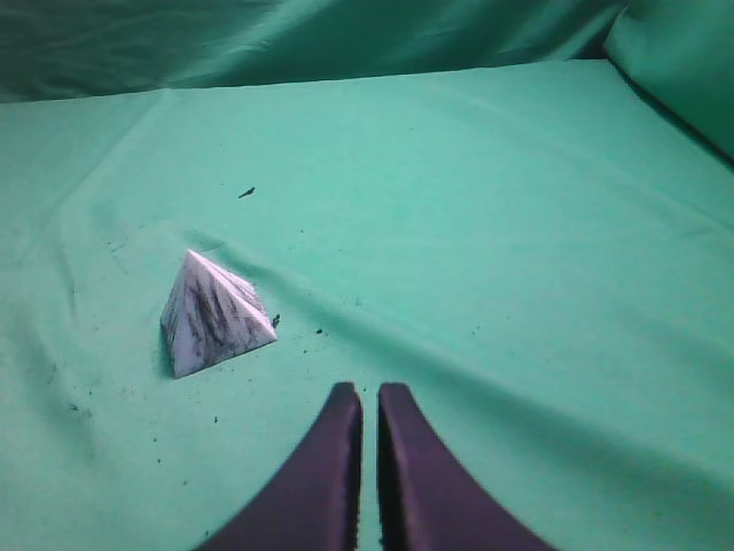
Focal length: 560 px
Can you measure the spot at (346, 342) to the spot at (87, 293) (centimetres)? It comes to 18.6 cm.
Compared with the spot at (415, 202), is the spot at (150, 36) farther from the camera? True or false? True
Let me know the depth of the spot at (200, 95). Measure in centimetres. That's 65.4 cm.
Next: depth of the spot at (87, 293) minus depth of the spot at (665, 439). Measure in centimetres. 12.7 cm more distance.
